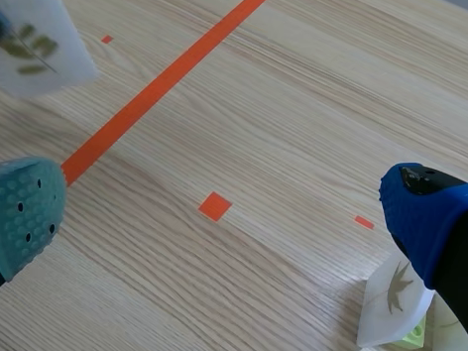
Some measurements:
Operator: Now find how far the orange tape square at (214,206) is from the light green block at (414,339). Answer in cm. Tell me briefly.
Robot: Just about 17.1 centimeters.
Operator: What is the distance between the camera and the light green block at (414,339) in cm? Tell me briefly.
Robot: Close to 25.4 centimeters.
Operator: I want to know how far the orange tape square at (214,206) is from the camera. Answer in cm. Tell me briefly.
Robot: Roughly 31.3 centimeters.
